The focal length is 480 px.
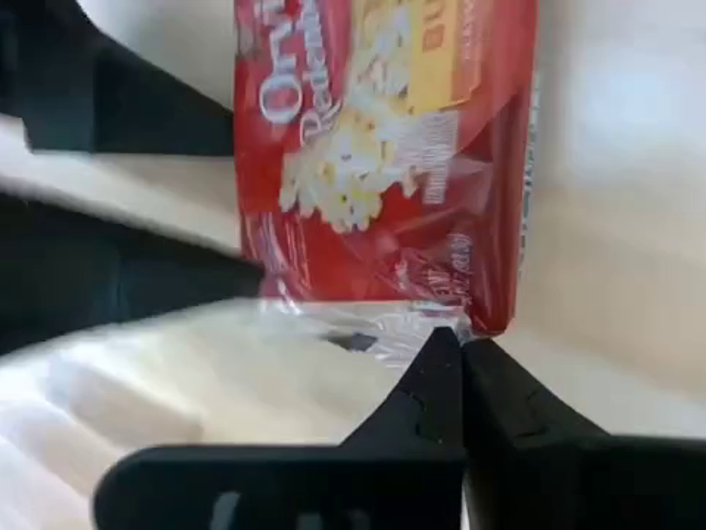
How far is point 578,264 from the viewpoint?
0.128 meters

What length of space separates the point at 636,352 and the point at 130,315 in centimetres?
13.0

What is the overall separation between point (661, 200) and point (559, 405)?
78mm

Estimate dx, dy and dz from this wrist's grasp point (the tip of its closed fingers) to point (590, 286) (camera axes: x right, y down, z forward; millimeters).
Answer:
(45, -13, 19)

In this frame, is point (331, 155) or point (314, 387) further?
point (314, 387)

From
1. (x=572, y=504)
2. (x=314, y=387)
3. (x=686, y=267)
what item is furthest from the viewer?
(x=314, y=387)

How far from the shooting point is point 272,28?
13.8 centimetres

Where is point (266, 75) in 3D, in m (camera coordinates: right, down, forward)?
(-0.024, -0.054, 0.140)

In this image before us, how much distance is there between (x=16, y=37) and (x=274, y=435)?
0.505 feet

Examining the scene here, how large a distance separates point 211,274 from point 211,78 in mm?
89

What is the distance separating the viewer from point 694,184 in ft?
0.362

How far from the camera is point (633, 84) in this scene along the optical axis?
0.376 feet

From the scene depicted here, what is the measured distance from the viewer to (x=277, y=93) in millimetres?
139

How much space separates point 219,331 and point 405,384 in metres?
0.137

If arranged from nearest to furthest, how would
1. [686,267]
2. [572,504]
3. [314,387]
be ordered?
[572,504]
[686,267]
[314,387]

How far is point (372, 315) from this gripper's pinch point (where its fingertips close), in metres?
0.027

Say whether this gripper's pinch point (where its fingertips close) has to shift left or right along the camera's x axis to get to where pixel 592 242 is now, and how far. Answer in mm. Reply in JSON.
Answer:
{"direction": "right", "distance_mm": 44}

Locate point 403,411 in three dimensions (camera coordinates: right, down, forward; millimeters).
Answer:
(7, 21, 66)

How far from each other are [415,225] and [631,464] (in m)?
0.086

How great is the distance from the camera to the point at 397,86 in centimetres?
11.7

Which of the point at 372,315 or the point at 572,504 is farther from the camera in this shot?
the point at 372,315

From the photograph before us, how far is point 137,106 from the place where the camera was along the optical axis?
0.159 meters

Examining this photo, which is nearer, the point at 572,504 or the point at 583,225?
the point at 572,504

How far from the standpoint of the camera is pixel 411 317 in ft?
0.401

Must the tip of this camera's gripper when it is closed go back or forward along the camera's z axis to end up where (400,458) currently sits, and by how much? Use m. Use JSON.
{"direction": "back", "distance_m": 0.073}

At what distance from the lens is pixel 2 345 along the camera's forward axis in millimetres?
108

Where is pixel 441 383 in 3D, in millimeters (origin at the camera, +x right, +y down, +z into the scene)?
(14, 19, 76)
